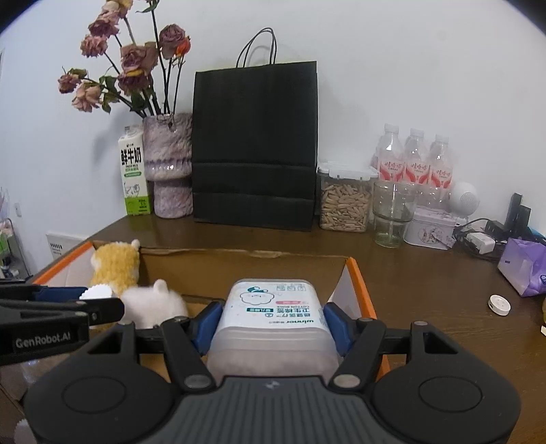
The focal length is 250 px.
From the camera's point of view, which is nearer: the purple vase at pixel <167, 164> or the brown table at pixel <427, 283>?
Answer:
the brown table
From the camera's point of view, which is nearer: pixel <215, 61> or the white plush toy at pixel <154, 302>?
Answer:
the white plush toy at pixel <154, 302>
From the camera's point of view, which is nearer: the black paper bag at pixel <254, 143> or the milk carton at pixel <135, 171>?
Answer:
the black paper bag
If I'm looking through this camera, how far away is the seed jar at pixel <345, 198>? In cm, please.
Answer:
roughly 46.5 cm
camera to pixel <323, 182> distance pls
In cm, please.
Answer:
roughly 46.2 cm
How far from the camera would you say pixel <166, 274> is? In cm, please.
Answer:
roughly 28.6 cm
